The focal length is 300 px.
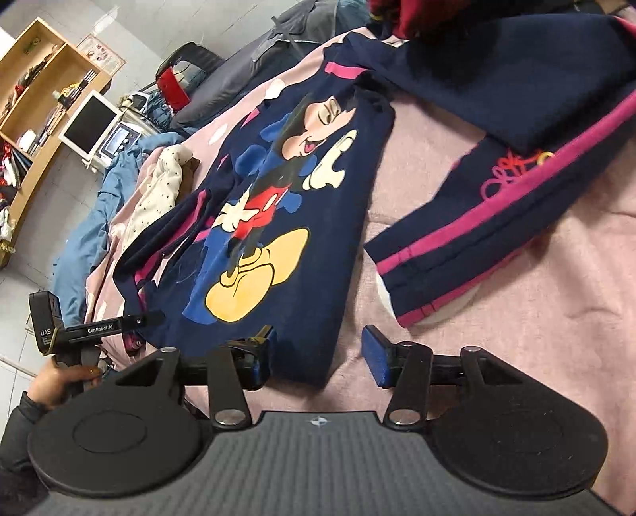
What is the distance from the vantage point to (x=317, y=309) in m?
0.17

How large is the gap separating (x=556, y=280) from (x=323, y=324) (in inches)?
4.62

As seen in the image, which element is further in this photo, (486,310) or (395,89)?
(395,89)

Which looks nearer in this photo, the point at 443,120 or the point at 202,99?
the point at 443,120

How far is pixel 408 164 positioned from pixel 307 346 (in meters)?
0.13

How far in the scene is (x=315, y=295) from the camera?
171 mm

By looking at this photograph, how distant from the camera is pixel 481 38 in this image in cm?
13.5

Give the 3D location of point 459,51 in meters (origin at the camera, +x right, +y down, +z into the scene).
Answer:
(0.096, -0.146, 0.152)

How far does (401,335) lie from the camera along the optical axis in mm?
135

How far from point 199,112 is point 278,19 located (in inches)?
31.41

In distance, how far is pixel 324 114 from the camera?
0.29 metres

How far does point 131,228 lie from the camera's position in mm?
535

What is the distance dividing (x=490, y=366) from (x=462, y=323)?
0.137 feet

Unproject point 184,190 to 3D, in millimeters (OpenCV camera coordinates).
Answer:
(-277, -142, 547)

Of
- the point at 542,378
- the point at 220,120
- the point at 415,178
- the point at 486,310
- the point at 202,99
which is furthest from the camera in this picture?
the point at 202,99

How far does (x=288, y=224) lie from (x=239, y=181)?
178 millimetres

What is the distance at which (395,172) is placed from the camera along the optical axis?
0.628 feet

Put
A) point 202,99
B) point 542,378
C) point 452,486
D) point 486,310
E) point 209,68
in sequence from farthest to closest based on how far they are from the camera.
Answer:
1. point 209,68
2. point 202,99
3. point 486,310
4. point 542,378
5. point 452,486

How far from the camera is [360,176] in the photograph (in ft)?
0.67

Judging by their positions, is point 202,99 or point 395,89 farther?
point 202,99

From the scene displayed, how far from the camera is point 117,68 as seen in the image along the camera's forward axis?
1810 millimetres

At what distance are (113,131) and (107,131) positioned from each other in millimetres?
59

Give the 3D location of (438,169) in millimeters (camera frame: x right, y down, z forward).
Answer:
(72, -56, 166)
